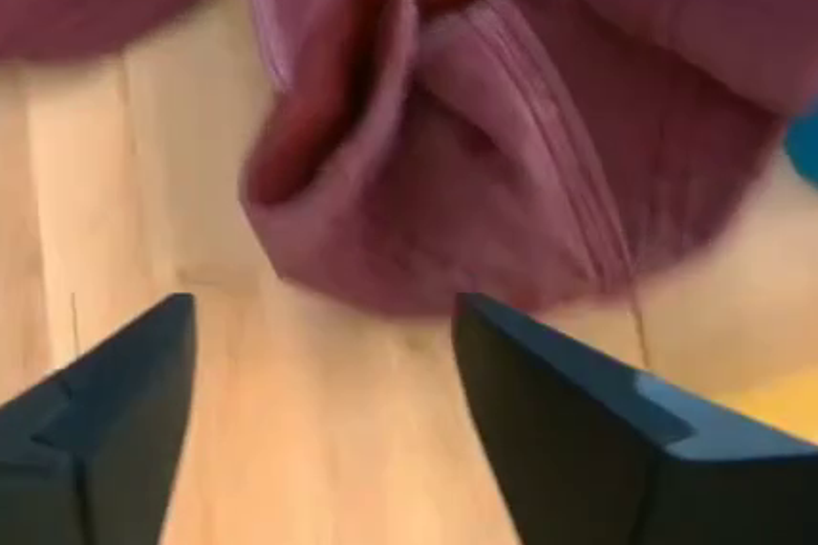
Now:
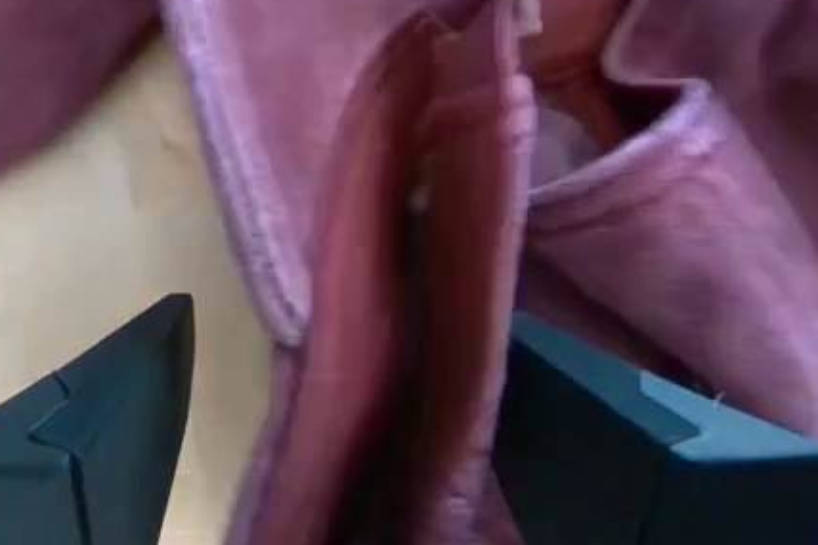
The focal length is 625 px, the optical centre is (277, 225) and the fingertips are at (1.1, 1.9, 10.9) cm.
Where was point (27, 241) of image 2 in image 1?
[176, 64]
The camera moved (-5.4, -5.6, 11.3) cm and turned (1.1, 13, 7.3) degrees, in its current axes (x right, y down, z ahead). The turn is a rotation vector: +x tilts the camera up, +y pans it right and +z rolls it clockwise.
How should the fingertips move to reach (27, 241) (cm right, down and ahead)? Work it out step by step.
Same point in image 1: (176, 64)
Lens distortion: small
Without the rotation = (176, 64) rotated by (-1.1, -13, -7.3) degrees = (3, 90)
Disparity in y = 90 − 241 = -151 px
Pixels from centre = 90 − 225 = -135 px
Depth = (focal length × move down − pixels from centre × move ahead) / disparity = (625 × (-5.6) − (-135) × 11.3) / (-151) = (-3500 − (-1525.5)) / (-151) = -1974.5 / (-151) = 13.1 cm
Right of the camera = (x − centre x) × depth / focal length = (27 − 277) × 13.1 / 625 = -5.2 cm
Down from the camera = (y − centre y) × depth / focal length = (241 − 225) × 13.1 / 625 = 0.3 cm
Offset = (right, down, depth) − fingertips = (-5.2, 0.3, 13.1) − (1.1, 1.9, 10.9) = (-6.3, -1.6, 2.2) cm
Between the fingers? no
